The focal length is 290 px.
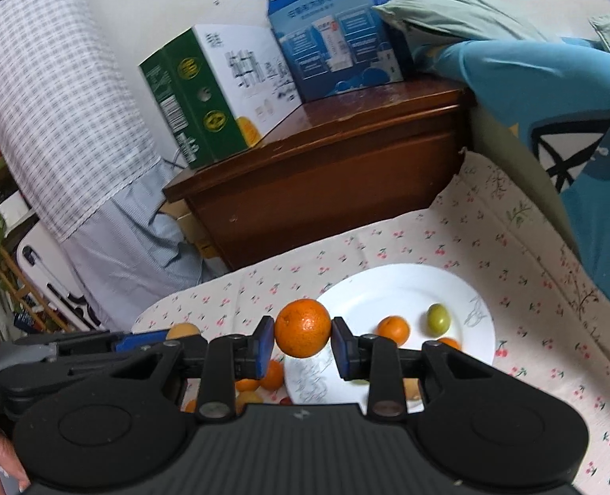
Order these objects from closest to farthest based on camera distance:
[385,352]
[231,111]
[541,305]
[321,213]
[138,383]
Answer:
1. [138,383]
2. [385,352]
3. [541,305]
4. [231,111]
5. [321,213]

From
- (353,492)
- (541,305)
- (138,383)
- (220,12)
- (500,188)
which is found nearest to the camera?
(353,492)

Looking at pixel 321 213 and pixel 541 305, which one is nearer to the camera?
pixel 541 305

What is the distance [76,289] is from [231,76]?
774 mm

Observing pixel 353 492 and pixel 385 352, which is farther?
pixel 385 352

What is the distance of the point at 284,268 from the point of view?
0.423m

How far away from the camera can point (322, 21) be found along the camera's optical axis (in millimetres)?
446

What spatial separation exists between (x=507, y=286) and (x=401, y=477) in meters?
0.292

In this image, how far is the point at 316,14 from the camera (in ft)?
1.444

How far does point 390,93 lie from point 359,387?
39.2 centimetres

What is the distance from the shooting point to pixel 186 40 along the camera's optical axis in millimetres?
291

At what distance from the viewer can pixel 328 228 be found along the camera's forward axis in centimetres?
46.5

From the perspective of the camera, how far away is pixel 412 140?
36.1 cm

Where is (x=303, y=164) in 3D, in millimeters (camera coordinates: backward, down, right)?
(-402, -116, -3)

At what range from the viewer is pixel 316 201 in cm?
43.9

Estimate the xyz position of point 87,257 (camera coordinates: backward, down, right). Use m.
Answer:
(-0.582, 0.021, -0.535)

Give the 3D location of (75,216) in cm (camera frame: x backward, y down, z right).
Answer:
(-52.7, -7.6, -53.2)

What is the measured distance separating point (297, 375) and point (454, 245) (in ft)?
0.789

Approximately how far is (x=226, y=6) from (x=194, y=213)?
58.4 cm

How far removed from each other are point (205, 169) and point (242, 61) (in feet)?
0.604

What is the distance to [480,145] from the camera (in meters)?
0.323

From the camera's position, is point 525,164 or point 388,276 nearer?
point 525,164

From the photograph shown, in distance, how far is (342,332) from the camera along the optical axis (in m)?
0.118
